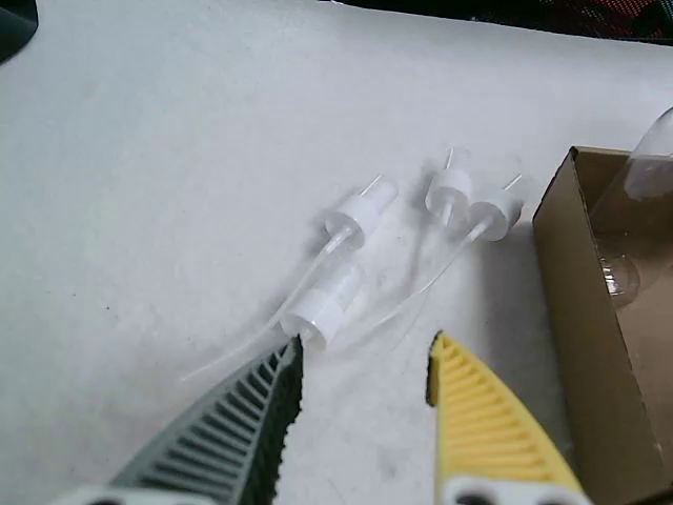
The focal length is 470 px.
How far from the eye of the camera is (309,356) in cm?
20.5

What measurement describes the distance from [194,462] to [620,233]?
21.2 centimetres

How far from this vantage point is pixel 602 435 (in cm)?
17.1

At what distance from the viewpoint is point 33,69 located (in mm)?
317

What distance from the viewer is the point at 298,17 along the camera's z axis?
1.304ft

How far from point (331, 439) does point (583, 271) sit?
4.89 inches

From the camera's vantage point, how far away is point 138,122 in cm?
29.4

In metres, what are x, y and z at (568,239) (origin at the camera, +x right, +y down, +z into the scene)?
(0.105, -0.007, 0.216)

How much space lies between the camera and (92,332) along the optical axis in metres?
0.205

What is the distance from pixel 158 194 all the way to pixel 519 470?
8.97 inches

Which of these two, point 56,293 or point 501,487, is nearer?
point 501,487

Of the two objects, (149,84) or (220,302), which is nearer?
(220,302)

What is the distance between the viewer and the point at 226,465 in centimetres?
8.4

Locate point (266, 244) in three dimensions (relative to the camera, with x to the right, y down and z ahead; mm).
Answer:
(-36, -5, 242)

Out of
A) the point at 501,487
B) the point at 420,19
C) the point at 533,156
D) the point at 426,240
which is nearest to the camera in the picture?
the point at 501,487

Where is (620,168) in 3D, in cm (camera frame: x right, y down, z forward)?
(12.4, -3.7, 20.9)

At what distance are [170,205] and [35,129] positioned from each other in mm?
105

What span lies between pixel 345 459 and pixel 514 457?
0.352 feet

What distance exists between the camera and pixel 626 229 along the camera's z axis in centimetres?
21.6

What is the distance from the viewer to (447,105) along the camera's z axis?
0.336 metres

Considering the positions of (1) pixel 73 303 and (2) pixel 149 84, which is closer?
(1) pixel 73 303

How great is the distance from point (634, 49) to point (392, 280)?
34.0 centimetres

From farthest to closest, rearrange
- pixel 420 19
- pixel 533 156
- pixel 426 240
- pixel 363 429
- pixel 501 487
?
pixel 420 19 → pixel 533 156 → pixel 426 240 → pixel 363 429 → pixel 501 487
